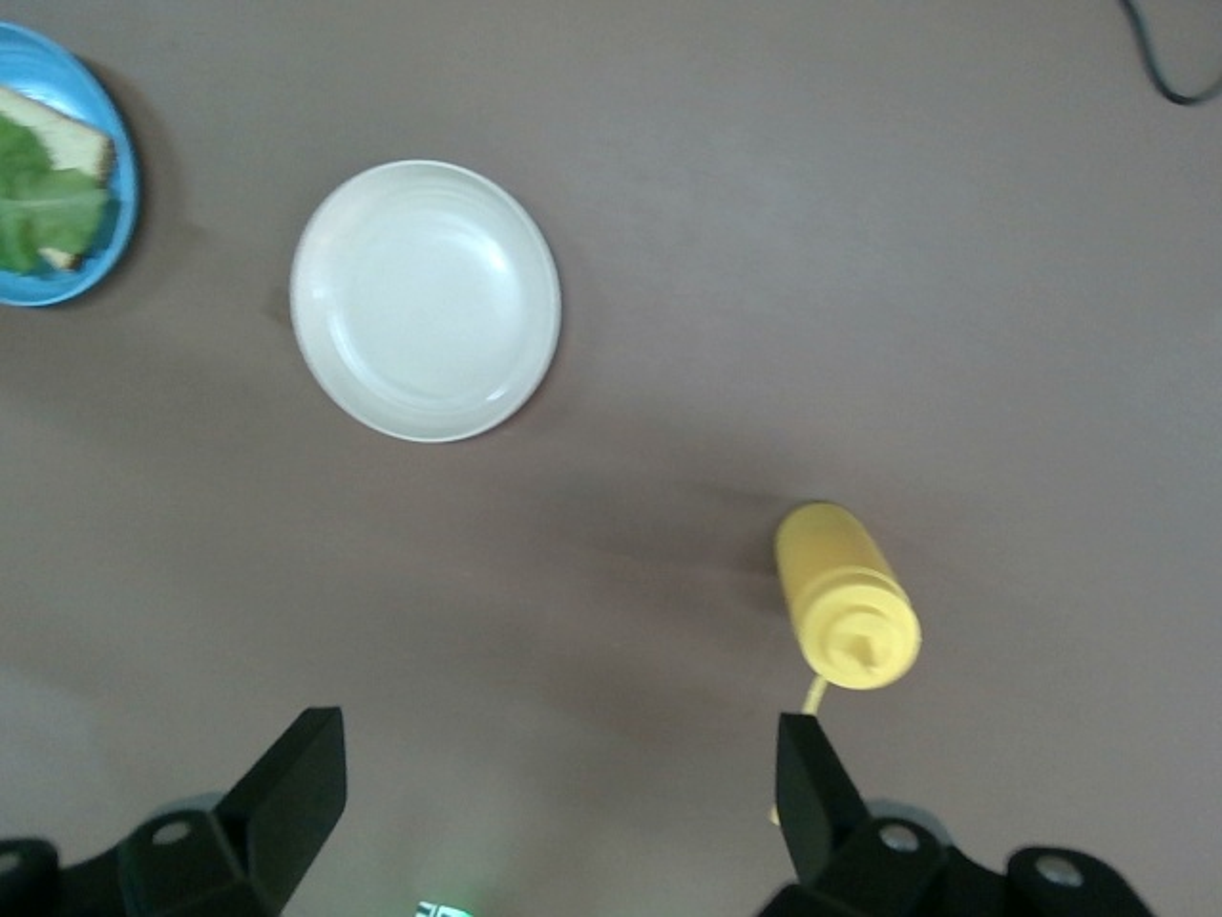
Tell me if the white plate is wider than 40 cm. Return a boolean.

false

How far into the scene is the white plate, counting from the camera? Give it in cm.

54.6 cm

